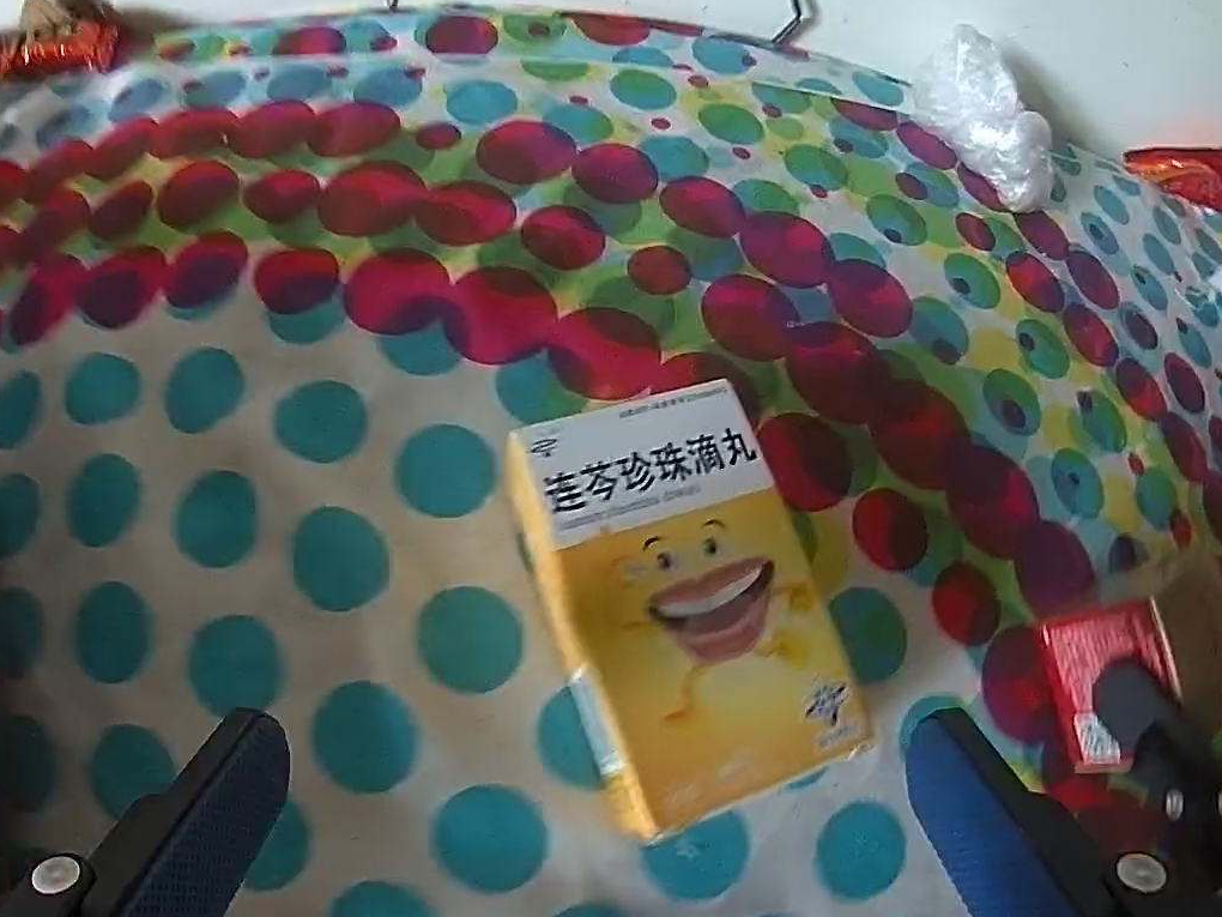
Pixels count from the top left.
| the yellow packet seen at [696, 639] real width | 5.3 centimeters |
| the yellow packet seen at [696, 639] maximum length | 8.1 centimeters |
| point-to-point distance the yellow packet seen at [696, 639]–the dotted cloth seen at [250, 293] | 15.0 centimeters |
